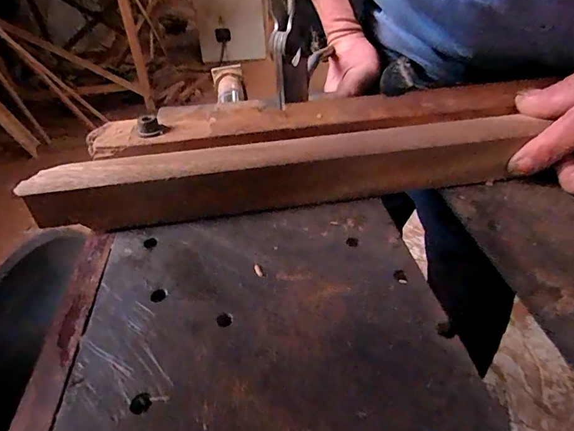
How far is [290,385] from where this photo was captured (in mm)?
147

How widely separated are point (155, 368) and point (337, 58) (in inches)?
13.69

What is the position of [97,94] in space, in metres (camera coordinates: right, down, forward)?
(-1.154, -0.734, 2.372)

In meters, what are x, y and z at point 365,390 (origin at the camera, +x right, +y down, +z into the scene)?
(0.029, 0.066, 0.144)

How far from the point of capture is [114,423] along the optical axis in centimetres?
14.3

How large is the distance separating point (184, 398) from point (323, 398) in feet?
0.173

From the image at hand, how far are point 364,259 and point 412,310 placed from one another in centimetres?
3.9

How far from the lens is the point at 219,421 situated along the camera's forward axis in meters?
0.139

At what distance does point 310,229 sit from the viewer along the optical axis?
0.719 feet

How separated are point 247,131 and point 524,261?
0.555 feet

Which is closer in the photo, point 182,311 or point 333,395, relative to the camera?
point 333,395

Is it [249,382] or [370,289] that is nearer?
[249,382]

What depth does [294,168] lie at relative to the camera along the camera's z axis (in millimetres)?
220

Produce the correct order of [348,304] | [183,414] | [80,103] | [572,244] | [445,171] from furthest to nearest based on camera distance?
[80,103], [445,171], [572,244], [348,304], [183,414]

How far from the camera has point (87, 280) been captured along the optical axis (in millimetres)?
202

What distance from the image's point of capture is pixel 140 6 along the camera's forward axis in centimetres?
246.1

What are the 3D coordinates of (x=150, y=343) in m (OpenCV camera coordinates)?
(-0.059, 0.055, 0.167)

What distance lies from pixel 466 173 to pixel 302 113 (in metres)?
0.113

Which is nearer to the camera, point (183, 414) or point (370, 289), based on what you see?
point (183, 414)

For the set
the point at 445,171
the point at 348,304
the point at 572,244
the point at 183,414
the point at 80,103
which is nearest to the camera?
the point at 183,414

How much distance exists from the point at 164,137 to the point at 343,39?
250 millimetres

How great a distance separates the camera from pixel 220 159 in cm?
21.9

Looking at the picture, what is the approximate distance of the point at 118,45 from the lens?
244.5cm
